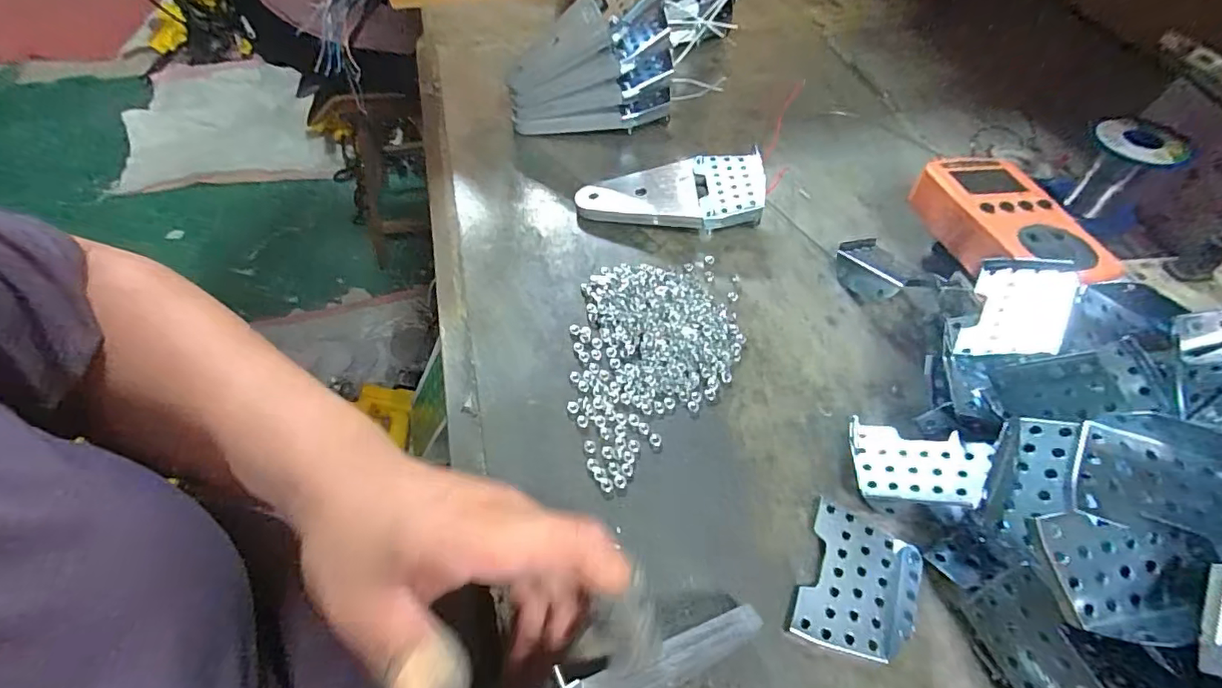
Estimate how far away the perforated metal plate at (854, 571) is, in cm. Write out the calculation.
Endpoints: (867, 518), (833, 651)
True size ≈ 6.8 cm
Apparent size = √((867 − 833)² + (651 − 518)²) = 137 px
Focal length ≈ 520 px
Distance = focal length × true size / apparent size = 520 × 6.8 / 137 = 25.8 cm
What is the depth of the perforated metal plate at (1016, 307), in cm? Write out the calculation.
Endpoints: (952, 352), (1077, 273)
True size ≈ 8.1 cm
Apparent size = √((1077 − 952)² + (352 − 273)²) = 148 px
Distance = focal length × true size / apparent size = 520 × 8.1 / 148 = 28.5 cm
